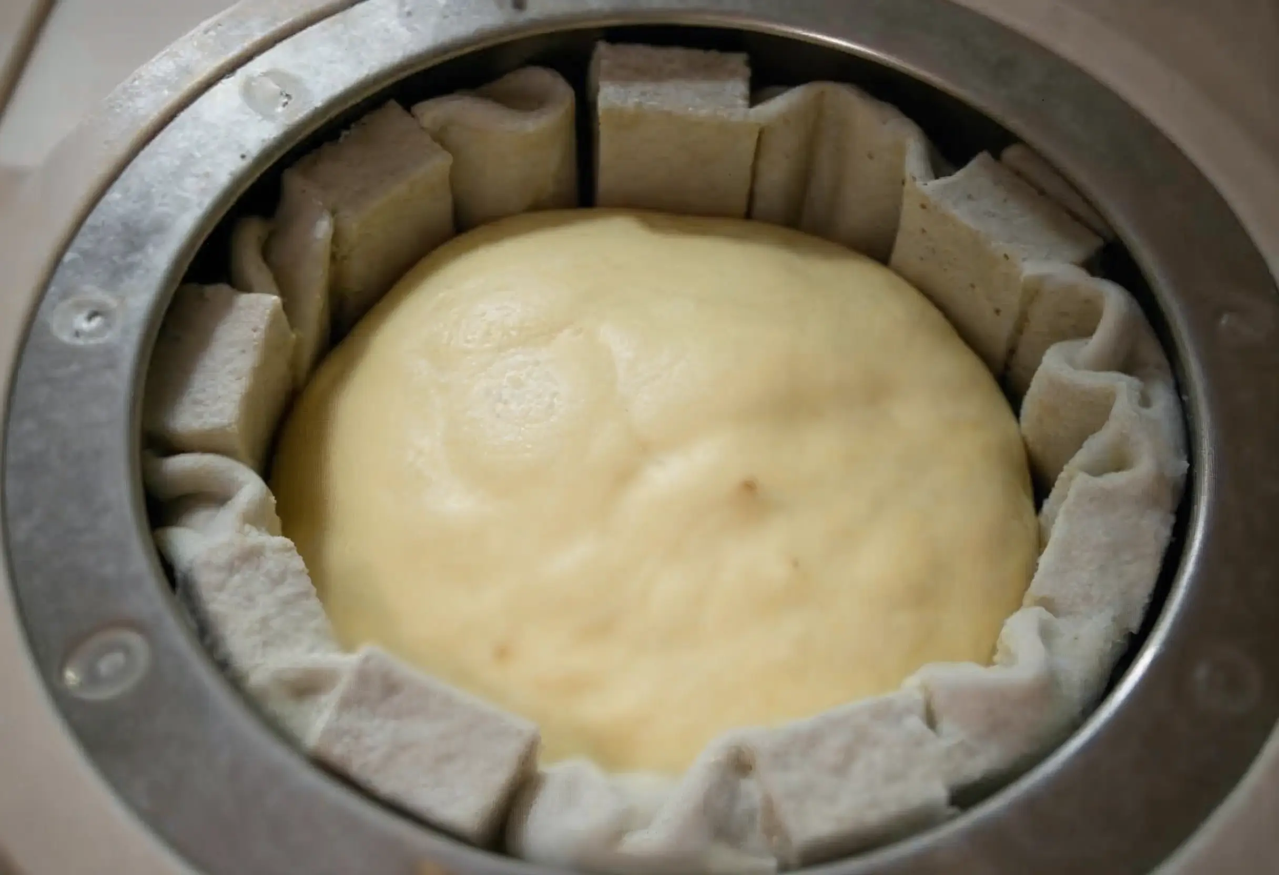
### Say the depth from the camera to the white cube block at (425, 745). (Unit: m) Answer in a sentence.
The distance from the camera to the white cube block at (425, 745) is 0.327 m.

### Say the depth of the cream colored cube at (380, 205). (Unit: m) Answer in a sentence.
The distance from the camera to the cream colored cube at (380, 205) is 0.408 m.

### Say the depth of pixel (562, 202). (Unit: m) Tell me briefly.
The distance from the camera to pixel (562, 202) is 0.443 m.

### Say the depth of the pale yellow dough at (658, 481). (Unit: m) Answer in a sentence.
The distance from the camera to the pale yellow dough at (658, 481) is 0.384 m.

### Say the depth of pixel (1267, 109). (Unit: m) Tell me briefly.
The distance from the camera to pixel (1267, 109) is 0.405 m.

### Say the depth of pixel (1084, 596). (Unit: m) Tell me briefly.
The distance from the camera to pixel (1084, 596) is 0.353 m.

